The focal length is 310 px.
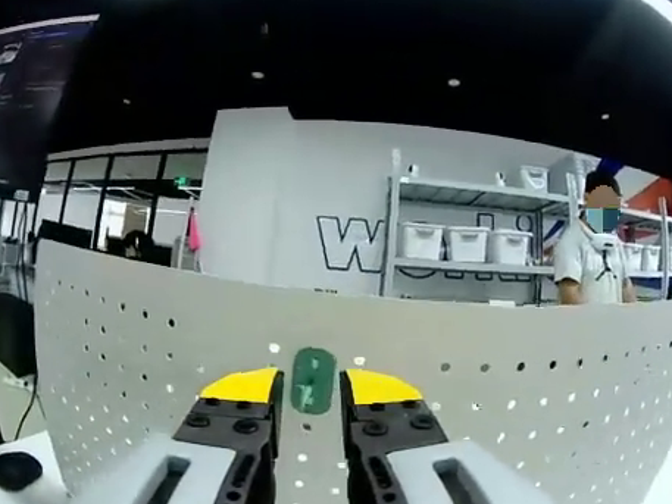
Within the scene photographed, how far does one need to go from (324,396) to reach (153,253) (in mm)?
2276

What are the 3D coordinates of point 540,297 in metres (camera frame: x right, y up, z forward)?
(2.004, -0.485, 2.548)

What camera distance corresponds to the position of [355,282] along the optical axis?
2.71 meters

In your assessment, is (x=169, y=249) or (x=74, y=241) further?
(x=169, y=249)

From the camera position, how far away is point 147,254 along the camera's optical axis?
6.529 feet

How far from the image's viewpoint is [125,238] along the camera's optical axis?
1.89 m

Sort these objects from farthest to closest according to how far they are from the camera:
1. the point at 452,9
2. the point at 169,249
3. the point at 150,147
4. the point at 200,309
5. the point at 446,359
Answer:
the point at 150,147 → the point at 169,249 → the point at 452,9 → the point at 200,309 → the point at 446,359

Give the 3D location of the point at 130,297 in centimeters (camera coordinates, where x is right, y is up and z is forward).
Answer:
(-15.5, -3.8, 19.7)

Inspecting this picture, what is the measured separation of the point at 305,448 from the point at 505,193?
8.002 feet

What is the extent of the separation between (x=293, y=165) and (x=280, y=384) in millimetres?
2852

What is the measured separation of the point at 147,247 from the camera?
196.7 cm

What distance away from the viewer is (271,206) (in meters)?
2.70

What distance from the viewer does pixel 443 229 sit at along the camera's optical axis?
2144mm

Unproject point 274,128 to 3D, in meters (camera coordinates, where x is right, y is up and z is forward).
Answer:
(-0.583, 1.187, 2.780)

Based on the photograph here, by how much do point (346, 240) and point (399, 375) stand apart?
2.57 m

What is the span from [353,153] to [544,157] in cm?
202.3

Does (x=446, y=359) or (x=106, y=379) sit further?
(x=106, y=379)

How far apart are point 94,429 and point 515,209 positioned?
3.10 metres

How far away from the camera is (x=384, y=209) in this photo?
8.942 feet

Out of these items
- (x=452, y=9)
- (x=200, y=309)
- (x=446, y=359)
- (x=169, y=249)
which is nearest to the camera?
(x=446, y=359)

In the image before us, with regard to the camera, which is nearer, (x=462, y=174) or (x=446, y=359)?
(x=446, y=359)

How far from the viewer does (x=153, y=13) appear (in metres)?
1.57

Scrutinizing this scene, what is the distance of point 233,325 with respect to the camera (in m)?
0.18
